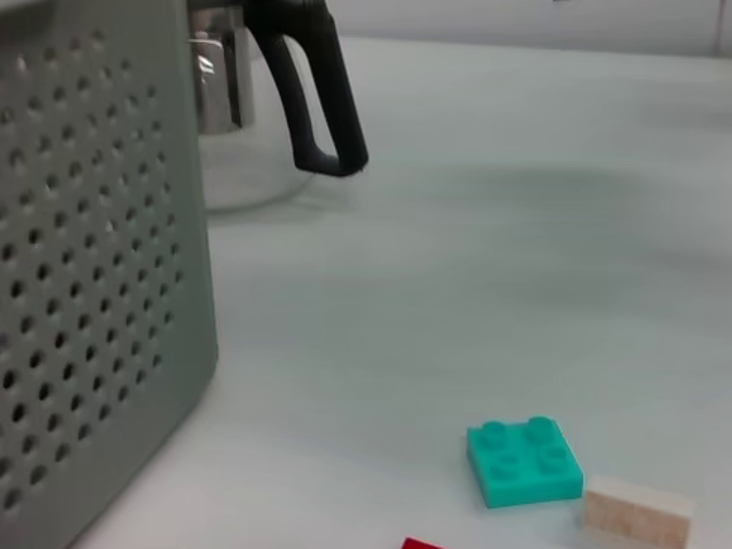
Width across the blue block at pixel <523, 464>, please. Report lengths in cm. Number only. 3.3
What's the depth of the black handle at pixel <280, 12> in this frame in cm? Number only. 45.5
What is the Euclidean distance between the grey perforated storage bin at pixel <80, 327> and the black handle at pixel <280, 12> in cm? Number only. 25.1
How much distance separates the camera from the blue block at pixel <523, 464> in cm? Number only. 29.9
